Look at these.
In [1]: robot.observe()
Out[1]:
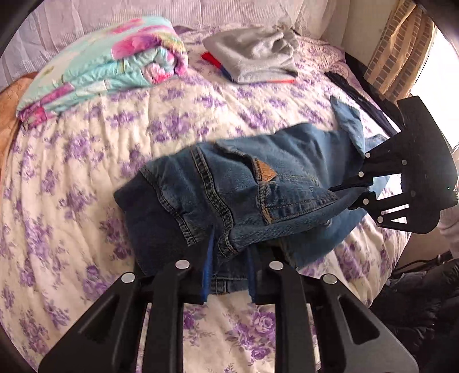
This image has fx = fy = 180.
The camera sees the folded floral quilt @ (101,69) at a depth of 22.1 cm.
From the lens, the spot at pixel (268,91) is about 37.6 cm away.
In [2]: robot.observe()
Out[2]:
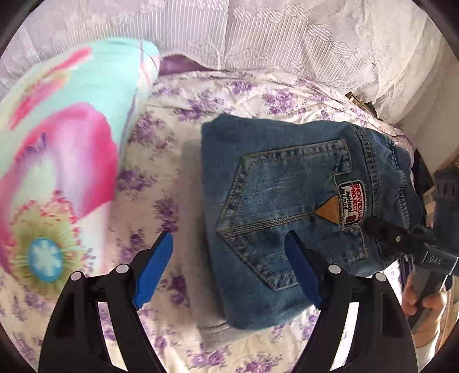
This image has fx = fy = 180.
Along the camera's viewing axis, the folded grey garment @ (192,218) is 16.4 cm out.
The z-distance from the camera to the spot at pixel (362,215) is 12.9 cm.
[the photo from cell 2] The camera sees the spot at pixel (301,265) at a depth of 8.3 cm.
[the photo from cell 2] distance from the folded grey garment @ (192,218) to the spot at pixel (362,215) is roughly 16.4 cm
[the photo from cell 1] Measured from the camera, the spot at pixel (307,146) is 22.2 cm away.
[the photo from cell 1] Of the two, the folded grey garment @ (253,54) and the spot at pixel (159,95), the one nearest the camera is the spot at pixel (159,95).
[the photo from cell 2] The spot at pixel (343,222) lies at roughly 13.4 cm from the camera.
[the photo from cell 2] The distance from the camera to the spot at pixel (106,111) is 15.9 cm.
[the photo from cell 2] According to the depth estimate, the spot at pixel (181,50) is 28.1 cm from the camera.
